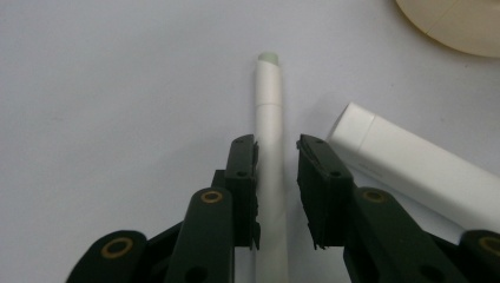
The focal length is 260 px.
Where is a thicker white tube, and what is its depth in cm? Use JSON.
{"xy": [408, 163], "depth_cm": 9.8}
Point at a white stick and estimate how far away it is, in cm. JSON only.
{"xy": [271, 262], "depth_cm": 8.3}
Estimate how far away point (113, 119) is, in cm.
12.7
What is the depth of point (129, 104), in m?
0.129
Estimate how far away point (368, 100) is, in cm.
12.7
